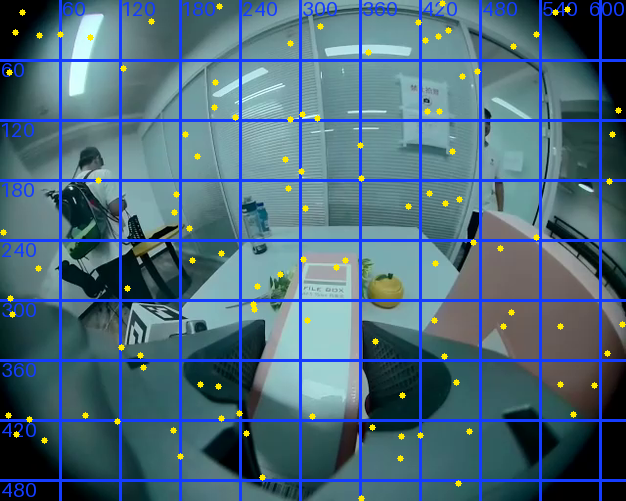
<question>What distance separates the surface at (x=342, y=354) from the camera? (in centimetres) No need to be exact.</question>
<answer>Roughly 7 centimeters</answer>
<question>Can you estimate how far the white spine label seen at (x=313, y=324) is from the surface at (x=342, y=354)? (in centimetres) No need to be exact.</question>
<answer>Roughly 3 centimeters</answer>
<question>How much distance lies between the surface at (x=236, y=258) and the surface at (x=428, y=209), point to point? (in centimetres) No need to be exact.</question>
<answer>Roughly 130 centimeters</answer>
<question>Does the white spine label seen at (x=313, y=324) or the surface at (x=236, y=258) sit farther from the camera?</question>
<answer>The surface at (x=236, y=258)</answer>
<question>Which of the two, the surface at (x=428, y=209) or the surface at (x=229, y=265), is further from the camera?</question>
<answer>The surface at (x=428, y=209)</answer>
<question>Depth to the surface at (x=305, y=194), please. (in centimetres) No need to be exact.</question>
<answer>Roughly 115 centimeters</answer>
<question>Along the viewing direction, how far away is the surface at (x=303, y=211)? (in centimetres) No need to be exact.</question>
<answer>Roughly 123 centimeters</answer>
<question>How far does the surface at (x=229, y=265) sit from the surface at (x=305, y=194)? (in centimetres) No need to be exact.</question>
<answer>Roughly 81 centimeters</answer>
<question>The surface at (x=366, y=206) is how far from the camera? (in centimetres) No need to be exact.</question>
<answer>Roughly 106 centimeters</answer>
